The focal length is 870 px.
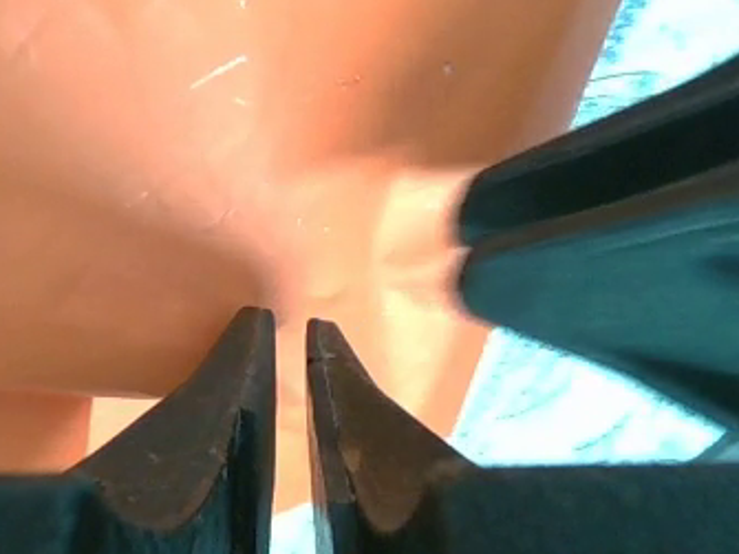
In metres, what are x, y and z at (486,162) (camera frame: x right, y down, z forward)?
(0.023, -0.023, 0.172)

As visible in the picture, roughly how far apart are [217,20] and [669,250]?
7.2 cm

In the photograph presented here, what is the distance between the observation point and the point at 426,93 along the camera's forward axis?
15.5 centimetres

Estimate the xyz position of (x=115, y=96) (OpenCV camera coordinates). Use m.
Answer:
(-0.036, -0.026, 0.118)

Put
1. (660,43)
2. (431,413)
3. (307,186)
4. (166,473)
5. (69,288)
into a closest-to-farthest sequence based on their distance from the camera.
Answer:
(166,473)
(69,288)
(307,186)
(431,413)
(660,43)

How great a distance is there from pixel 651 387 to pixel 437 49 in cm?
6.6

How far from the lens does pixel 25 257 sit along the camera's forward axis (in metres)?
0.12

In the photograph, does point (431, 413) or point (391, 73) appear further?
point (431, 413)

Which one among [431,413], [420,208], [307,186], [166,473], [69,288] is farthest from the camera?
[431,413]

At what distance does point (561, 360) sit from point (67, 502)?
0.812 feet

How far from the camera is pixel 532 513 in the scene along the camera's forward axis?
1.33 inches

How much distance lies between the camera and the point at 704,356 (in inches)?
5.29

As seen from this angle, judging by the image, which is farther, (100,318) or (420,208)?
(420,208)

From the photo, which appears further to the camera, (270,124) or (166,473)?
(270,124)

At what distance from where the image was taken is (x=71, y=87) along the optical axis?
0.371 ft

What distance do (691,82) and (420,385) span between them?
84 mm

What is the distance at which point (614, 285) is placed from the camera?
12.7 cm

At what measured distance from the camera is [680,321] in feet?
0.43

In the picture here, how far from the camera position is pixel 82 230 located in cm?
12.2

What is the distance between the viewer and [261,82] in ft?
0.44

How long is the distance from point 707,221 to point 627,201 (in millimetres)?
12

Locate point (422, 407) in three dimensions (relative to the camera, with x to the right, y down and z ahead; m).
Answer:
(0.011, 0.029, 0.196)
